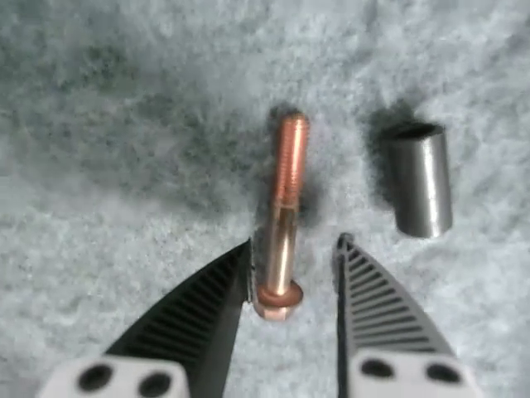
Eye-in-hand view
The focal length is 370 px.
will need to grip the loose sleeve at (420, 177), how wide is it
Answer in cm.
1.7 centimeters.
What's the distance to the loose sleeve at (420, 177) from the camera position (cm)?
11.2 centimeters.
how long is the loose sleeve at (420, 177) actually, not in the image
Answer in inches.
1.4 inches.
